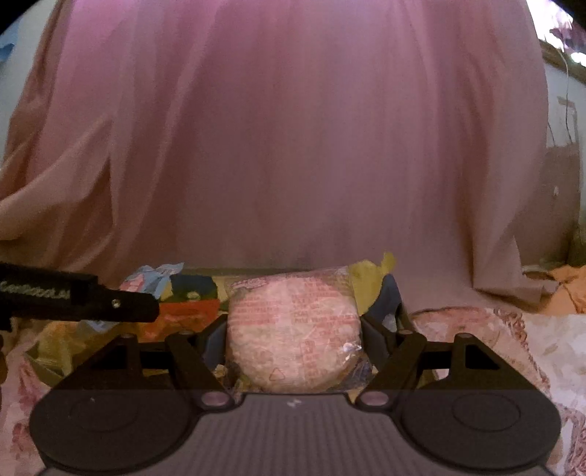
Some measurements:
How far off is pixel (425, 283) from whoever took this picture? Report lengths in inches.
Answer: 16.5
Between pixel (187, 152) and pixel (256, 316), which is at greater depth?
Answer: pixel (187, 152)
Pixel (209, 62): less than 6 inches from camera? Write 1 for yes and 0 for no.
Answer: 0
